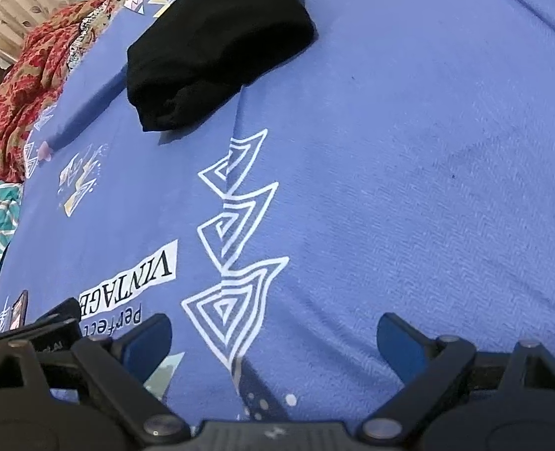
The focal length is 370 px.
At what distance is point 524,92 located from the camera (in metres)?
0.160

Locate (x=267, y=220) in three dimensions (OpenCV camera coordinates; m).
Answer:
(-0.007, -0.003, 0.241)

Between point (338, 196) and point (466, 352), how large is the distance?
0.460 ft

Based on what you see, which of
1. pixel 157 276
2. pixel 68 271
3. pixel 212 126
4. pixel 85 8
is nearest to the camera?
pixel 157 276

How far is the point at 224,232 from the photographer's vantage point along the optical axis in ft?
0.863

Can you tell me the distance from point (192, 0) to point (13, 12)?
1.412 m

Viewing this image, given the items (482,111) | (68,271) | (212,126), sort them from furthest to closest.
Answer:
(68,271)
(212,126)
(482,111)

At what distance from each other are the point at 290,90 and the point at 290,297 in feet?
0.598

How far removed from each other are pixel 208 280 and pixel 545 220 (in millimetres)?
206

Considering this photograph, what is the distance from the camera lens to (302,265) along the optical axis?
0.671ft

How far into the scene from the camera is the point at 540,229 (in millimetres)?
131

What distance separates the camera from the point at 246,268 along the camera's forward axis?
0.230 metres

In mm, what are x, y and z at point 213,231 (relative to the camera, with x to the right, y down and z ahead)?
(-48, 4, 275)

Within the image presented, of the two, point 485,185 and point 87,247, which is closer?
point 485,185

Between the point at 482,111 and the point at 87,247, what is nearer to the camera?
the point at 482,111

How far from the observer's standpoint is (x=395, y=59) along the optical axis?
0.775 feet

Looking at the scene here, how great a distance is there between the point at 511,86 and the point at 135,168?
394 mm

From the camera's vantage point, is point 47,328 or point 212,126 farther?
point 212,126

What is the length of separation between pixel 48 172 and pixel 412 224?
2.803 ft

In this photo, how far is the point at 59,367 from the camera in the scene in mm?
75

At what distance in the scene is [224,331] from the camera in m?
0.214

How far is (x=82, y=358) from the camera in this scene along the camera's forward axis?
75 mm

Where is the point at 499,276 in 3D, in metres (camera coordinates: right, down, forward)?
(0.093, 0.021, 0.136)
